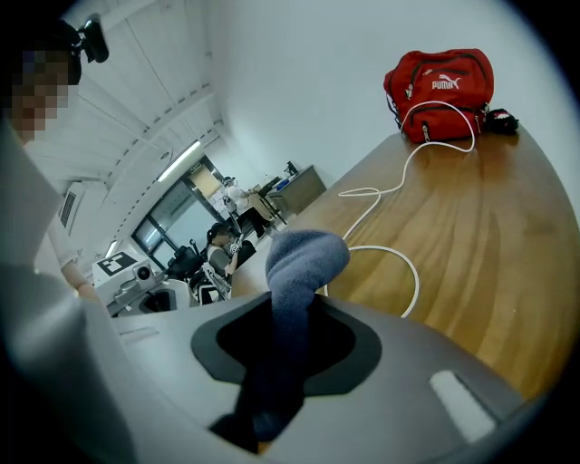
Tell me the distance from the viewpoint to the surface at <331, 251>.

4in

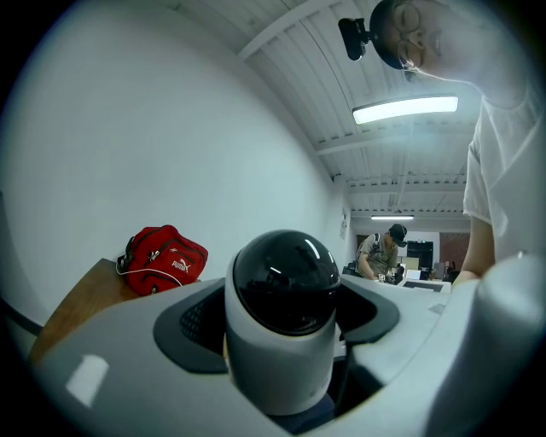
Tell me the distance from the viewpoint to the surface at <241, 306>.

3in

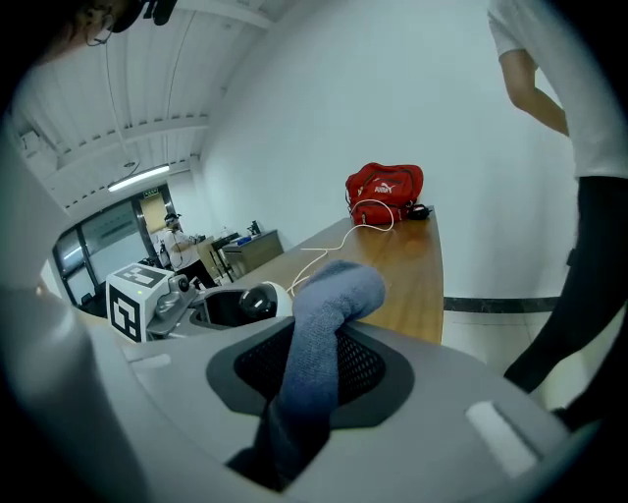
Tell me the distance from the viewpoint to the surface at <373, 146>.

30in

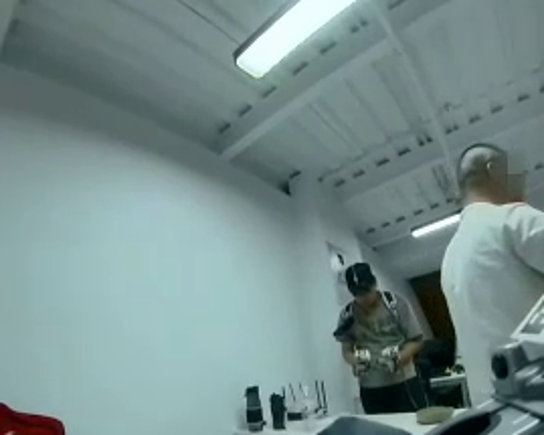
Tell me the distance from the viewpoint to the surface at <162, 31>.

68in

